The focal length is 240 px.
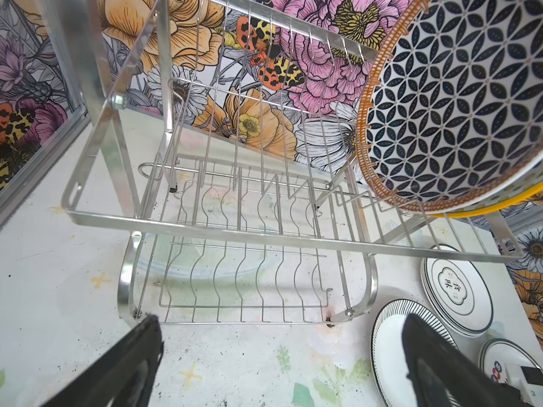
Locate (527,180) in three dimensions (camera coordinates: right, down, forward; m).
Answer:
(0.161, -0.014, 0.146)

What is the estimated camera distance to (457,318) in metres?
0.51

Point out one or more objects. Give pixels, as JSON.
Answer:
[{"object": "dish rack", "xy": [283, 235]}]

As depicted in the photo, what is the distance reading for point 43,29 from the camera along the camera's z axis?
1.399 ft

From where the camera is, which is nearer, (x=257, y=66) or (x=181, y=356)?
(x=181, y=356)

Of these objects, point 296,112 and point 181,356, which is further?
point 296,112

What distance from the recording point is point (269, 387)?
38.1 cm

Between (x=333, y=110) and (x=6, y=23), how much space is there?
547mm

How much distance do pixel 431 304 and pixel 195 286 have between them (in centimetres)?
48.3

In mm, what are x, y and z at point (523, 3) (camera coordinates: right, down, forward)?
(180, -133, 159)

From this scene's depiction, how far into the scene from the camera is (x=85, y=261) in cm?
39.2

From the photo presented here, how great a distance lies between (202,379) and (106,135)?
34.0 cm

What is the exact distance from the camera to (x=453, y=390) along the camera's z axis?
7.2 cm

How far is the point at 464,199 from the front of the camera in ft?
0.56

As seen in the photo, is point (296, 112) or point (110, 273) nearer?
point (110, 273)

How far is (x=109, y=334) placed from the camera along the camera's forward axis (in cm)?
35.9

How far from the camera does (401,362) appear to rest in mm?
458

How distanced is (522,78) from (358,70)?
1.081 feet
